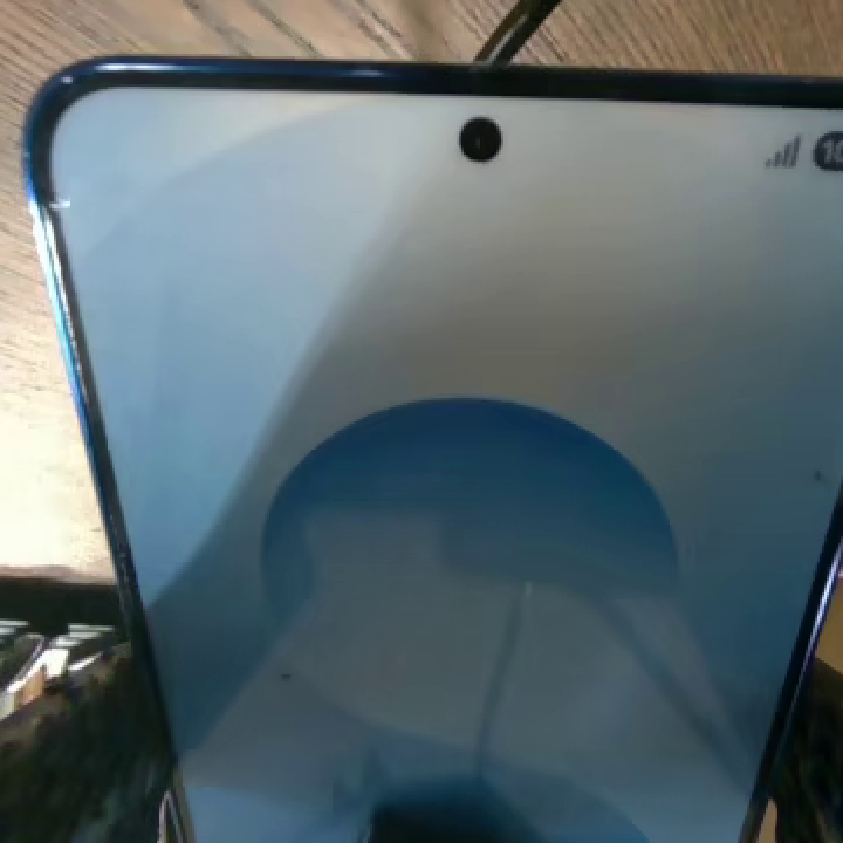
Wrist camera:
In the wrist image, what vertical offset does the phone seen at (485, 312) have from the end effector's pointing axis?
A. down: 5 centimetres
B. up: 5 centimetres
B
